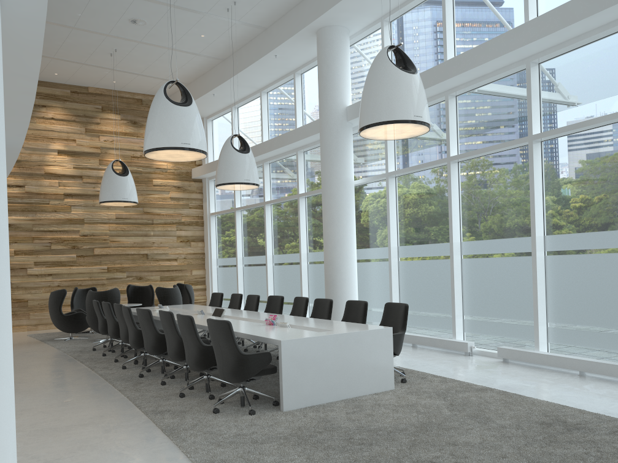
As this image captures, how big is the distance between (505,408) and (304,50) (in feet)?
29.8

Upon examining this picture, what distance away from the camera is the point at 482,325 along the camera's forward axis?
8558 mm

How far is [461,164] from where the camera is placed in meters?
9.02

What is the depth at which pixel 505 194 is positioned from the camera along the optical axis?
27.0 feet

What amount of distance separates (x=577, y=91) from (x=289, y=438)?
19.0 ft

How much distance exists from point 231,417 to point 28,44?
3.62 m

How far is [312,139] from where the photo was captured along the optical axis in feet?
40.2

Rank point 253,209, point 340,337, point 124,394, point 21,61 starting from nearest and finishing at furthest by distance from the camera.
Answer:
point 21,61, point 340,337, point 124,394, point 253,209

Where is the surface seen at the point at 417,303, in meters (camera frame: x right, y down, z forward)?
(1.98, 1.31, 9.87)

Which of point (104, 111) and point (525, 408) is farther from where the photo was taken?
point (104, 111)

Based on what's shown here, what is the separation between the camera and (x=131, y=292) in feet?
46.8

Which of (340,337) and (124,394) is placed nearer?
(340,337)

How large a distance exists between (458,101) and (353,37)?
10.6 feet

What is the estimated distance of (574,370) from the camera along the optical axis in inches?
275

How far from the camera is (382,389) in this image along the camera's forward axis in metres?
6.14

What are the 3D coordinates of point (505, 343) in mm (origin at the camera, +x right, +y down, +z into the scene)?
(2993, 1696, 8164)

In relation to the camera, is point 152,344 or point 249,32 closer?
point 152,344

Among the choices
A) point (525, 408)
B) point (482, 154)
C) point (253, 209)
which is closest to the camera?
point (525, 408)

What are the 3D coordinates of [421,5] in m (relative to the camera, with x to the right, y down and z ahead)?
(1.99, -3.98, 9.91)

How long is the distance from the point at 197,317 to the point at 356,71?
6.24 metres

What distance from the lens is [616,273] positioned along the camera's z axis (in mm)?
6701

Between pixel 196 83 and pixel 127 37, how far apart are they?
2993 mm

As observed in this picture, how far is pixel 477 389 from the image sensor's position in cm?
611
